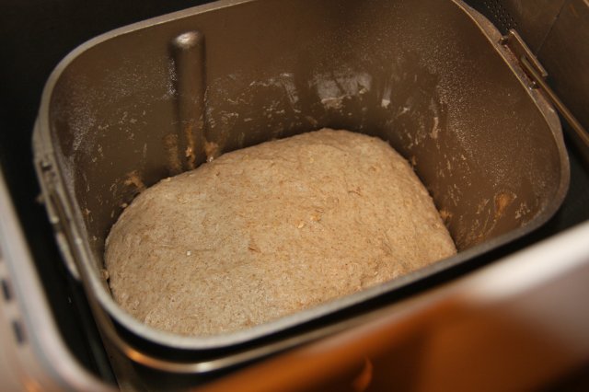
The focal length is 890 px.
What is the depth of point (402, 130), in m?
0.479
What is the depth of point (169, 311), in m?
0.420
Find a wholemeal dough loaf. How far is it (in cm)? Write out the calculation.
Location: (271, 232)
Endpoints: (108, 270), (428, 196)
Apparent size = √((428 - 108)² + (270 - 196)²) = 328 px
Actual size ≈ 16.5 cm
Distance = focal length × actual size / apparent size = 890 × 16.5 / 328 = 44.8 cm
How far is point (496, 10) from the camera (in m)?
0.450
